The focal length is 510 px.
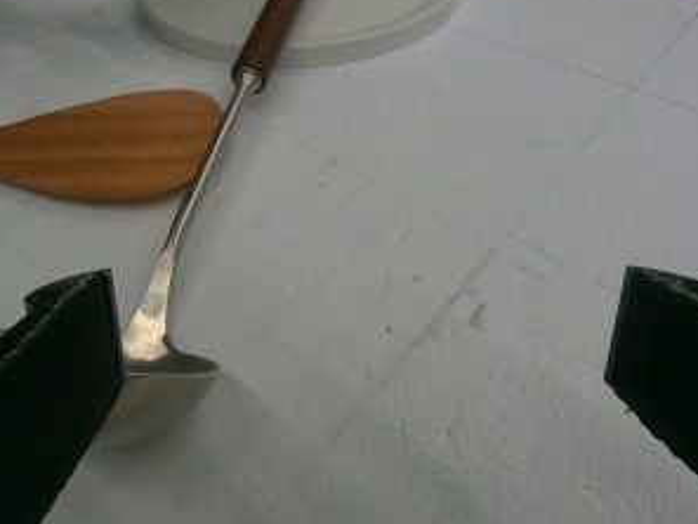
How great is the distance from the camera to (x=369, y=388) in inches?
6.16

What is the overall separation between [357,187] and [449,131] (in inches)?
2.22

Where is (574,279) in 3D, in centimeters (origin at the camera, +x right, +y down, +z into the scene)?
(7.7, 0.6, 18.3)

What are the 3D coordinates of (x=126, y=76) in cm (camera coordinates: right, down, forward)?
(-12.1, -10.0, 26.8)

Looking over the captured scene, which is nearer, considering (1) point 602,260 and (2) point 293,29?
(1) point 602,260

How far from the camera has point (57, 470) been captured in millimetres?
67

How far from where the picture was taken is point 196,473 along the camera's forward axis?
0.139 m

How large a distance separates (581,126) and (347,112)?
0.346ft

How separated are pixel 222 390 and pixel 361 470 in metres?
0.048

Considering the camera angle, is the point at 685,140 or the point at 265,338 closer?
the point at 265,338

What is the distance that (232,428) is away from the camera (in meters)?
0.147

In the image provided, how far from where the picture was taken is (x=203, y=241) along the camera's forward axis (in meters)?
0.193

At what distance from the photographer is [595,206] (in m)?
0.206

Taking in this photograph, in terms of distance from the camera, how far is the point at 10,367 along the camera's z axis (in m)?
0.058

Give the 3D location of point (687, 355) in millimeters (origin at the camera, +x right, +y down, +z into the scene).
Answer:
(49, 14, 78)

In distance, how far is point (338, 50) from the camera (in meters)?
0.269

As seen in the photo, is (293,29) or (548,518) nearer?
(548,518)

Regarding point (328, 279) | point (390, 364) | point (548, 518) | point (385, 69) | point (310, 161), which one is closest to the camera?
point (548, 518)

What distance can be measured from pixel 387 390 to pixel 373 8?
225mm

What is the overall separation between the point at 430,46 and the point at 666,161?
132 mm

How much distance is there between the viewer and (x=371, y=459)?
0.143 meters

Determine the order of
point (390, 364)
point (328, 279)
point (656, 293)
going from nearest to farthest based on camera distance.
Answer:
point (656, 293) → point (390, 364) → point (328, 279)

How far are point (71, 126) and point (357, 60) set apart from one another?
0.484 feet
